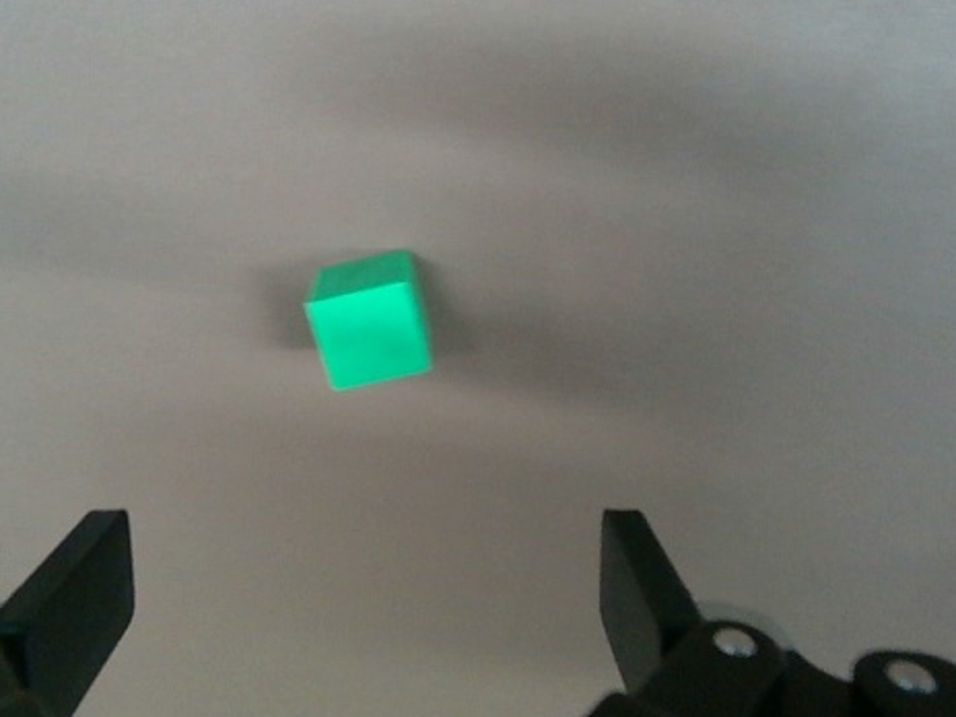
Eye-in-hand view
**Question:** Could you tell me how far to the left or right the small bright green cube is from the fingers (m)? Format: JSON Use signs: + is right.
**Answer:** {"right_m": -0.007}

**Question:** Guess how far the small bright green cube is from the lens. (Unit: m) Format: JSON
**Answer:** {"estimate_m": 0.253}

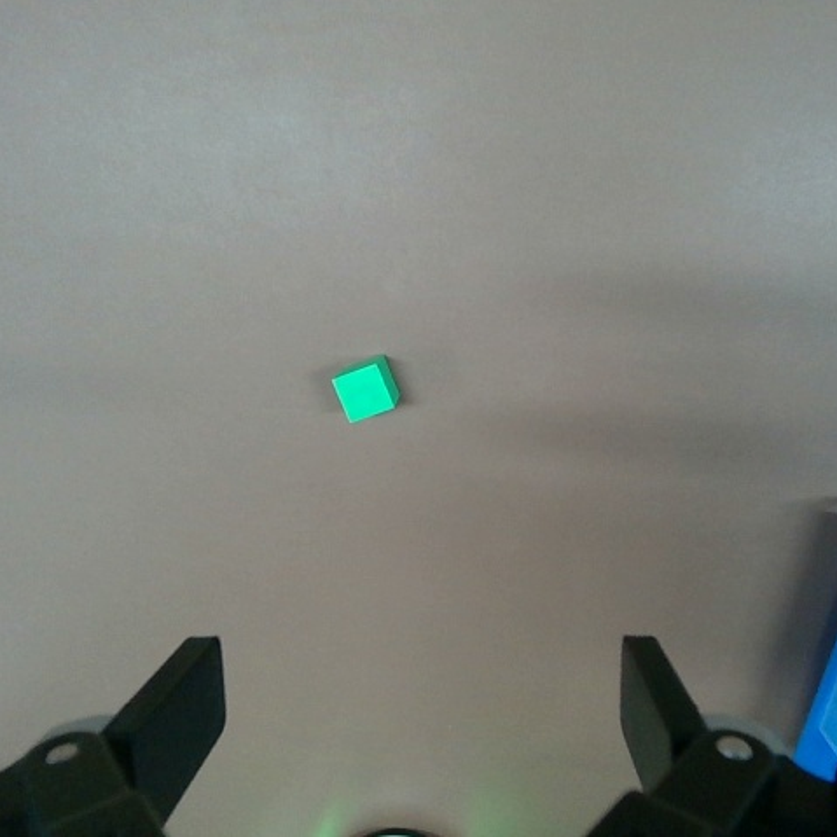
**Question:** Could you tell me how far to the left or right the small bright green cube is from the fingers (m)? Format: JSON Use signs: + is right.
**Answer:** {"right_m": -0.060}

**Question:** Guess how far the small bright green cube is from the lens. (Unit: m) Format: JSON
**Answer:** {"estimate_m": 0.474}

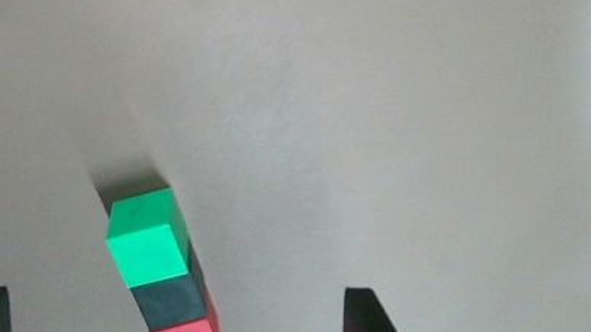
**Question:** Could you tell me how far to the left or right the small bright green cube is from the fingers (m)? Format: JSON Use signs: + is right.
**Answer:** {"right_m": -0.021}

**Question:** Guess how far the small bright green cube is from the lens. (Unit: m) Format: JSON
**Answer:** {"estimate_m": 0.267}

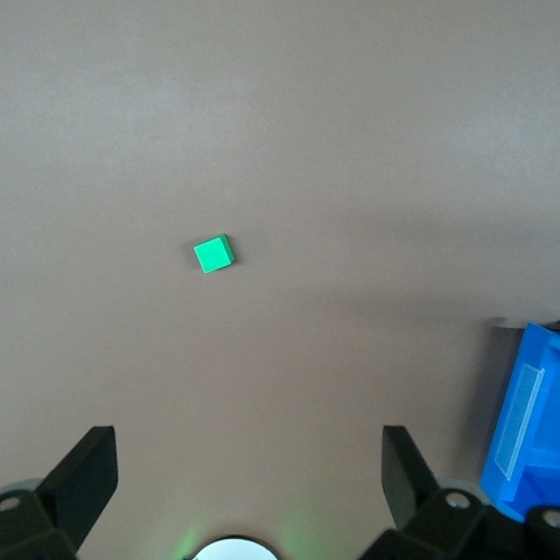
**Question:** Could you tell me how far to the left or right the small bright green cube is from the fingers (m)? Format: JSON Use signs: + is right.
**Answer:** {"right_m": -0.067}

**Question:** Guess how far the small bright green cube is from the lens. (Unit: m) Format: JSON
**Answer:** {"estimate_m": 0.538}

